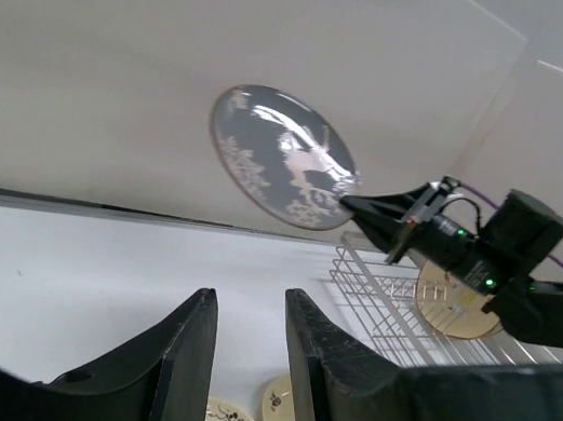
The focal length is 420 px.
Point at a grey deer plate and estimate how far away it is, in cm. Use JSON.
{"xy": [278, 148], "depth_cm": 48.6}
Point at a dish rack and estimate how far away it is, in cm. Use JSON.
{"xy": [381, 294], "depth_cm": 78.8}
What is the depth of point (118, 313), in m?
0.58
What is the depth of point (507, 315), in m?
0.45
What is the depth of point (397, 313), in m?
0.78
